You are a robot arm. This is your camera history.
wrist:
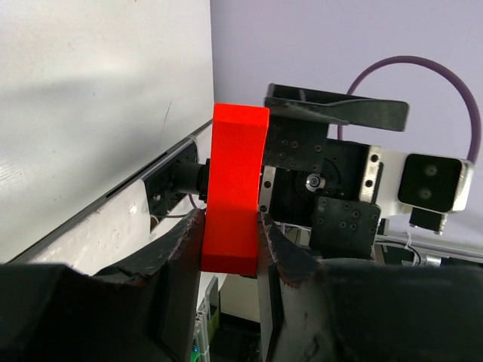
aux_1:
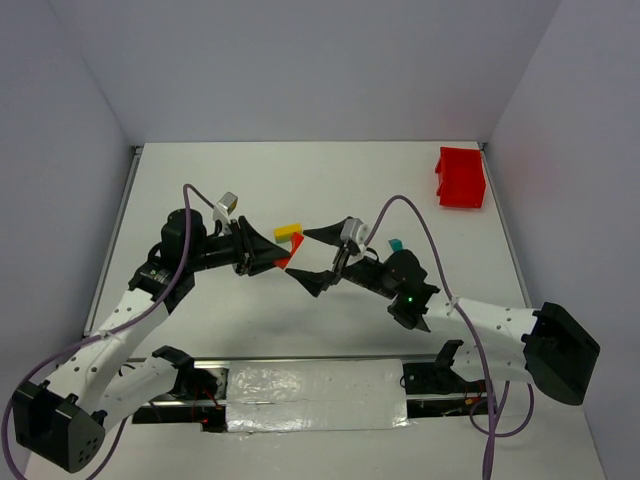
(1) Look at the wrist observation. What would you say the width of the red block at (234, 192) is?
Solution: 0.025 m.
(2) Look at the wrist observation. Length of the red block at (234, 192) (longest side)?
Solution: 0.077 m.
